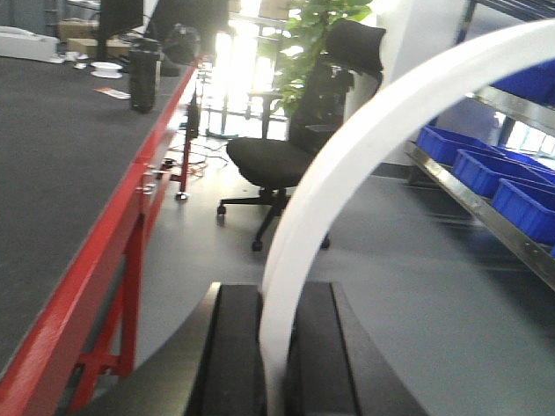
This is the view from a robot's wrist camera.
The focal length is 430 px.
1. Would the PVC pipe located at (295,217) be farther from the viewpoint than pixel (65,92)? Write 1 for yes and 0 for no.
0
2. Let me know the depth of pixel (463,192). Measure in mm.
2337 millimeters.
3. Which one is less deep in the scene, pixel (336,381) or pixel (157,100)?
Pixel (336,381).
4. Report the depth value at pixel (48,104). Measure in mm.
1152 millimeters.
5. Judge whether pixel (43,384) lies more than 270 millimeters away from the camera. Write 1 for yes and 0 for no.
1
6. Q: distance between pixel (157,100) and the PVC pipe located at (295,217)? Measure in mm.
1383 millimeters.
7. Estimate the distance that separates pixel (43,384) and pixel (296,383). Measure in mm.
454 millimeters.
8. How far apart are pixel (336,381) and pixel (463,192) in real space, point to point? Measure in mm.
2467 millimeters.
